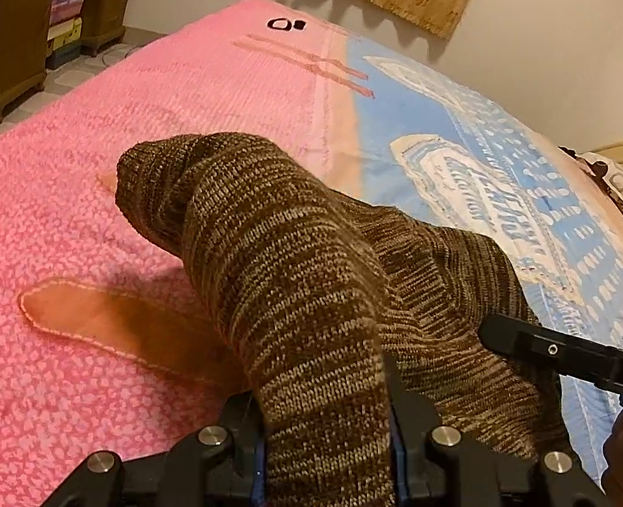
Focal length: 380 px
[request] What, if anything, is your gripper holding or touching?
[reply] It is holding a piece of brown marled knit fabric between its black jaws.
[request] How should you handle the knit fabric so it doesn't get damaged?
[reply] Grip gently, without snagging or stretching it.
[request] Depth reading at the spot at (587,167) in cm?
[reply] 126.1 centimeters
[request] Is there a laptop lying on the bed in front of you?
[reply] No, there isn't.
